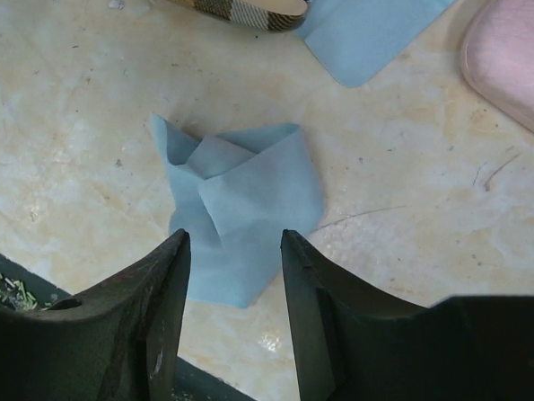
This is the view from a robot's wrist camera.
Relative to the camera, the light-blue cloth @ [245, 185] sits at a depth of 17 cm.
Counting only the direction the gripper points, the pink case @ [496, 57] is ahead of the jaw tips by 7 cm.
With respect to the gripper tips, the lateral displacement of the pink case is 12 cm to the right.
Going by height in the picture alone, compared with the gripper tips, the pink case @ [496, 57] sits higher.
